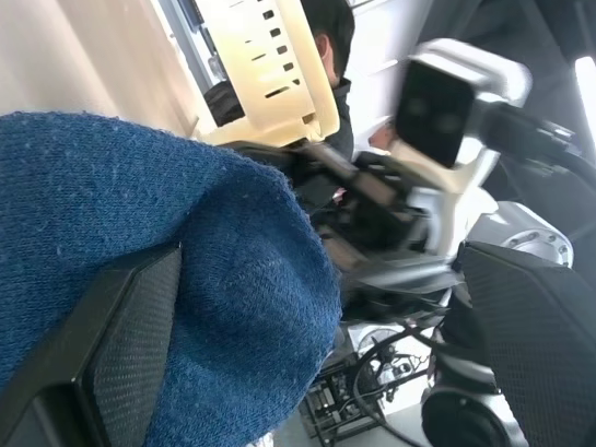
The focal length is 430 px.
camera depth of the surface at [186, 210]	0.103 metres.
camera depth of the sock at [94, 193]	0.081 metres.
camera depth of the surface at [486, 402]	0.297 metres.
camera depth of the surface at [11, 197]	0.072 metres.
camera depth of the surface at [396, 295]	0.160 metres.
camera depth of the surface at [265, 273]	0.106 metres.
